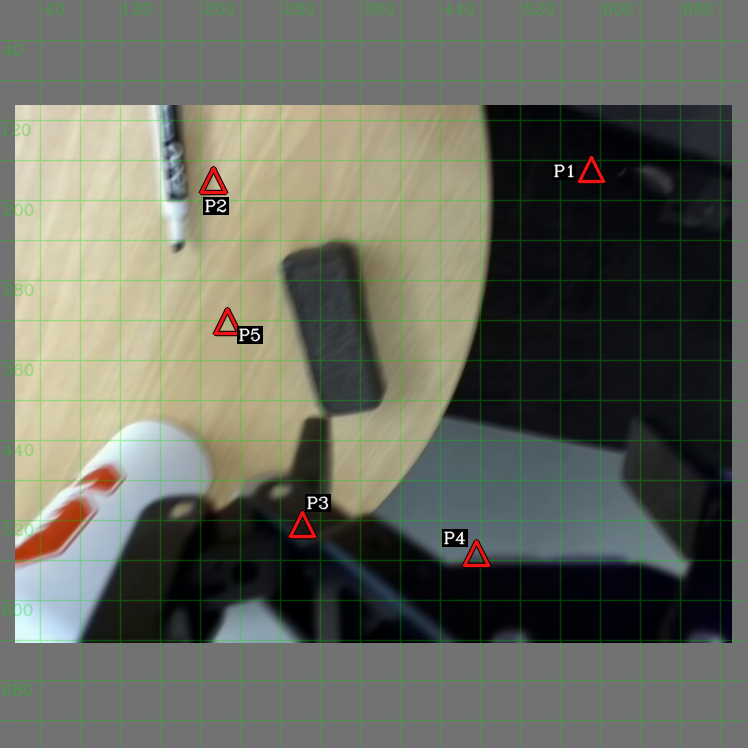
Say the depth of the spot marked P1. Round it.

109 cm

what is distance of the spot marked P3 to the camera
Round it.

10 cm

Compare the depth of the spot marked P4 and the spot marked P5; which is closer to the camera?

The spot marked P5

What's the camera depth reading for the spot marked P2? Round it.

39 cm

